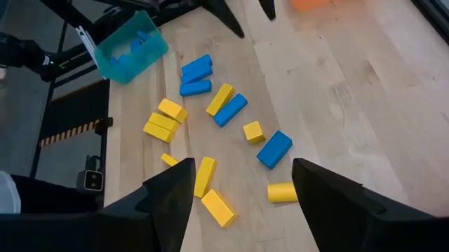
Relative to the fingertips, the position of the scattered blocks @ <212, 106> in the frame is higher.
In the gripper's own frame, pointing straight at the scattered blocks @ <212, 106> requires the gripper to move down.
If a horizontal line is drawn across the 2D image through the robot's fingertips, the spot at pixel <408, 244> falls below it.
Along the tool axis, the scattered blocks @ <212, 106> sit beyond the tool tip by 37 centimeters.
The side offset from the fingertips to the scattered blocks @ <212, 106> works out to 4 centimeters to the left.
